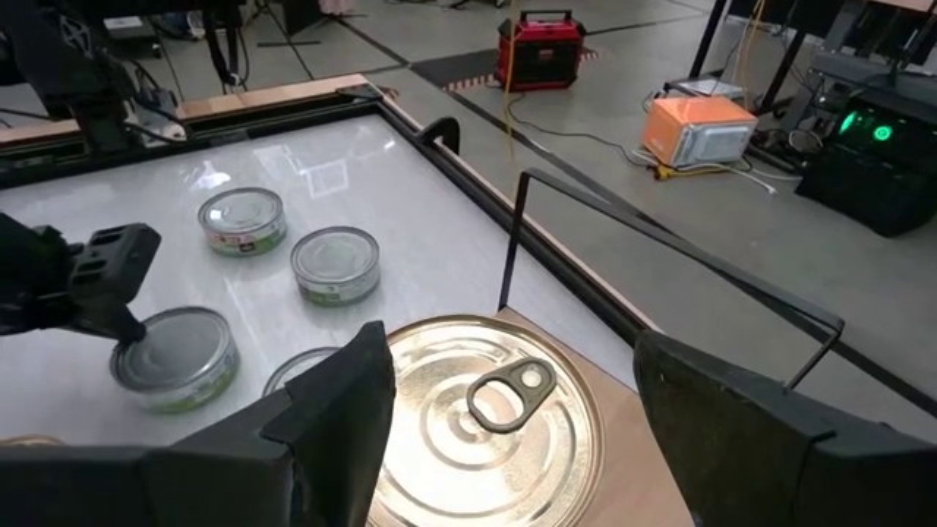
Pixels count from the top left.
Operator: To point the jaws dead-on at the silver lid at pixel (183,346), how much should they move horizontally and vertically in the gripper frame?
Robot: left 243 millimetres; down 136 millimetres
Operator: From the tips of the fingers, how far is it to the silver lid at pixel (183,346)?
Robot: 363 millimetres
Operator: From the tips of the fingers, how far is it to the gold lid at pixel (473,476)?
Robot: 50 millimetres
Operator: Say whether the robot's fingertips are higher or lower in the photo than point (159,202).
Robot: lower
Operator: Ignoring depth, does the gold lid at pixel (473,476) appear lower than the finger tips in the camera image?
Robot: yes
